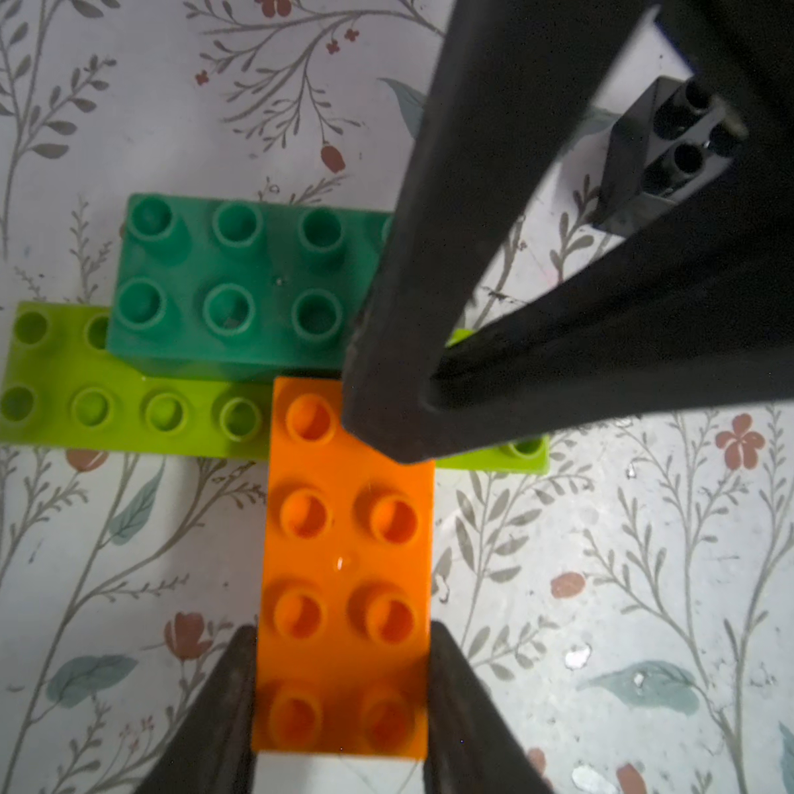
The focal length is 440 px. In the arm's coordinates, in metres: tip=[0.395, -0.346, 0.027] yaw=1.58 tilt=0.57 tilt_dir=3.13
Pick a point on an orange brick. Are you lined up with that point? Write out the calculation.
Orange brick: at (347, 563)
Spot straight below the gripper: (347, 643)
Gap right in the image: about 0.000 m
Gap up in the image: about 0.018 m
Image right, in the arm's axes = (cos(yaw), sin(yaw)) = (cos(1.58), sin(1.58)) = (-0.009, 1.000)
Image up, in the arm's axes = (-sin(yaw), cos(yaw)) = (-1.000, -0.009)
Move = gap right * image right + gap up * image up = 0.000 * (-0.009, 1.000) + 0.018 * (-1.000, -0.009) = (-0.018, 0.000) m
New position = tip + move = (0.395, -0.346) + (-0.018, 0.000) = (0.377, -0.346) m
Distance to move = sqrt((-0.018)^2 + 0.000^2) = 0.018 m
Lined up (within 0.02 m)? 0.018 < 0.02, so yes
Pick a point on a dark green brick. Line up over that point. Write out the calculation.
Dark green brick: at (237, 288)
Spot straight below the gripper: (347, 643)
Gap right in the image: about -0.020 m
Gap up in the image: about 0.068 m
Image right, in the arm's axes = (cos(yaw), sin(yaw)) = (cos(1.58), sin(1.58)) = (-0.009, 1.000)
Image up, in the arm's axes = (-sin(yaw), cos(yaw)) = (-1.000, -0.009)
Move = gap right * image right + gap up * image up = -0.020 * (-0.009, 1.000) + 0.068 * (-1.000, -0.009) = (-0.068, -0.021) m
New position = tip + move = (0.395, -0.346) + (-0.068, -0.021) = (0.327, -0.367) m
Distance to move = sqrt((-0.068)^2 + (-0.021)^2) = 0.071 m
Lined up already (within 0.02 m)? 0.071 >= 0.02, so no
